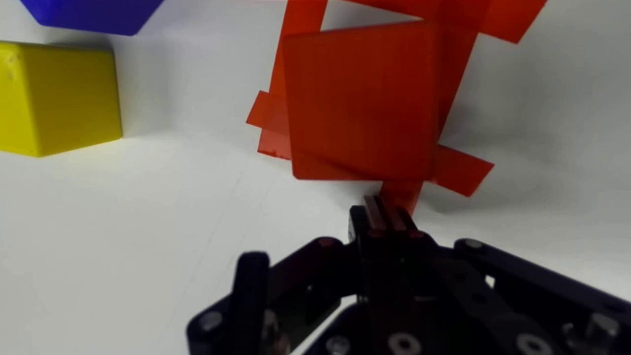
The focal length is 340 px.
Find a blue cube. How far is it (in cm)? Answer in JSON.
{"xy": [96, 14], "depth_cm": 14.5}
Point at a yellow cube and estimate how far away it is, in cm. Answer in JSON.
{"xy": [74, 101], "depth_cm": 16.5}
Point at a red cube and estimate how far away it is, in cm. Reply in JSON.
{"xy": [363, 104], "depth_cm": 10.8}
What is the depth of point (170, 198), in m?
0.203
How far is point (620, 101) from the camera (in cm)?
13.1
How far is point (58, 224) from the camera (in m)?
0.234
